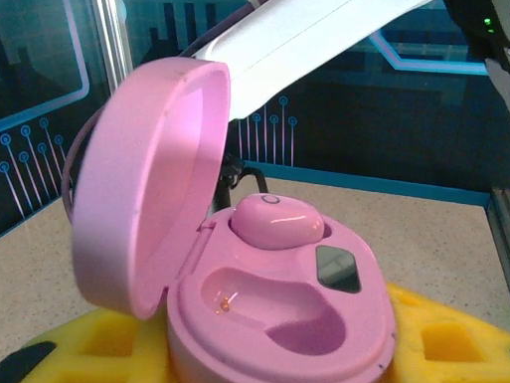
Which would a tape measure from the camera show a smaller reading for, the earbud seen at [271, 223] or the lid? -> the lid
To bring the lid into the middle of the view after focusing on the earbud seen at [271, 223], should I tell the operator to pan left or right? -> left
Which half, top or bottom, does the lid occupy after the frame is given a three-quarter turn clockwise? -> bottom
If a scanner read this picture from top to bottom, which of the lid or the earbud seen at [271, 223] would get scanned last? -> the earbud
